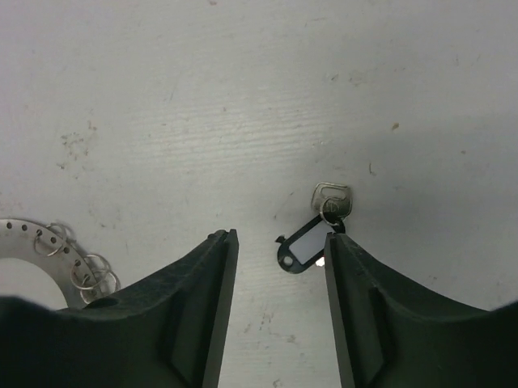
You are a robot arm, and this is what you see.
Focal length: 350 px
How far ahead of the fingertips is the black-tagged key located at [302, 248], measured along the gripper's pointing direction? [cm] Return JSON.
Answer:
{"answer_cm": 3.3}
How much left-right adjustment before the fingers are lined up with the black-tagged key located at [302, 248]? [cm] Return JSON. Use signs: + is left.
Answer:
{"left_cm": -1.3}
